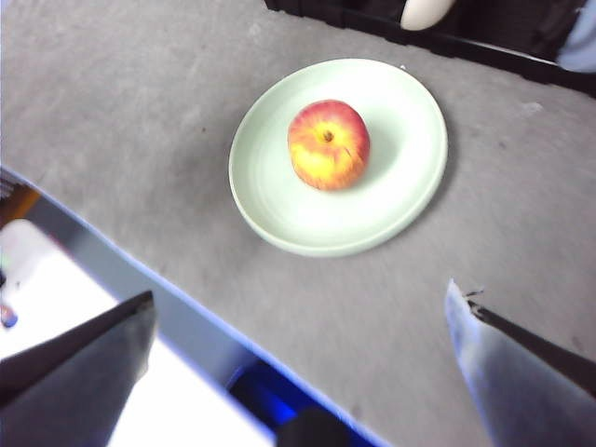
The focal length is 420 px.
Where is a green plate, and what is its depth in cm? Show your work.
Position in the image: (303, 219)
Endpoints: (230, 157), (446, 157)
Span in the image = 446 − 230 = 216 px
Physical span ≈ 19.8 cm
Distance from the camera = focal length × physical span ÷ span in the image = 420 × 19.8 ÷ 216 = 38.5 cm
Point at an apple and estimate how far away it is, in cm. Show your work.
Position in the image: (328, 134)
Endpoints: (328, 100), (328, 189)
Span in the image = 189 − 100 = 89 px
Physical span ≈ 7.3 cm
Distance from the camera = focal length × physical span ÷ span in the image = 420 × 7.3 ÷ 89 = 34.4 cm
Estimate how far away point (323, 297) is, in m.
0.354
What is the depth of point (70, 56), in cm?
57.4
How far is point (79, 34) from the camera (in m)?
0.589
